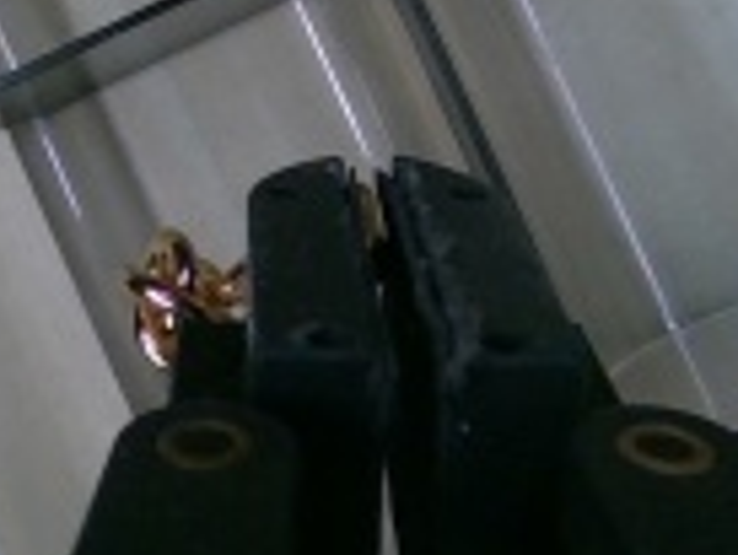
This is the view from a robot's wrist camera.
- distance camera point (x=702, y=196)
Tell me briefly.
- Relative to the camera, point (x=702, y=196) sits at a depth of 151 mm.
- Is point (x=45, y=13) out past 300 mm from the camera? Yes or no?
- No
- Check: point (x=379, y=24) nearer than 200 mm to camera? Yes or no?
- Yes
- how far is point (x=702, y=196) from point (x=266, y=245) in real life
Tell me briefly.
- Point (x=266, y=245) and point (x=702, y=196) are 78 mm apart.
